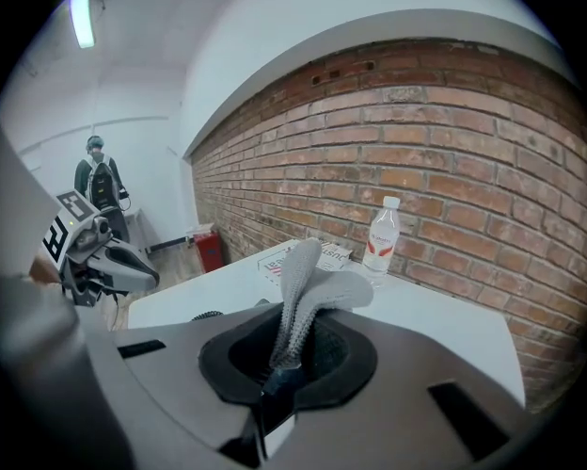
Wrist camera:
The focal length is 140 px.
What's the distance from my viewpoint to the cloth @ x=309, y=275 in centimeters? 10.4 cm from the camera.
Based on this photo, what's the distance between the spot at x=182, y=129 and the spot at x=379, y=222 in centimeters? roughly 267.0 cm
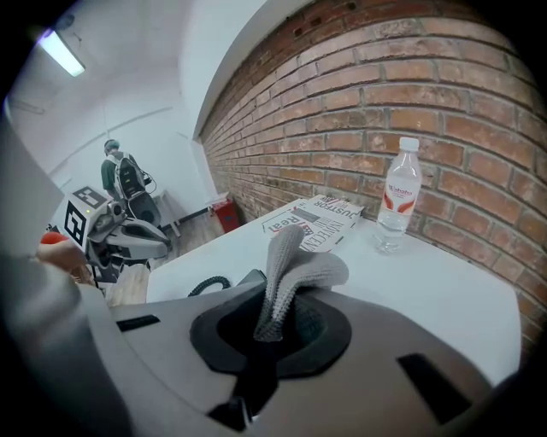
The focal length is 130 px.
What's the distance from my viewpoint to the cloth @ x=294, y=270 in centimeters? 9.2 cm from the camera.
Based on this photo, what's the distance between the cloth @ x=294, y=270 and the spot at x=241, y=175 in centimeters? roughly 102.9 cm
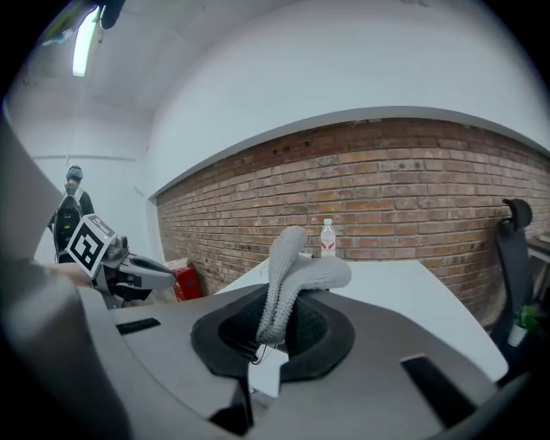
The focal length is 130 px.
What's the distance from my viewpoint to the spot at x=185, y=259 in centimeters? 126.2 cm from the camera.
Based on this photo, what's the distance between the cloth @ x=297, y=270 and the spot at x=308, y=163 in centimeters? roughly 65.8 cm
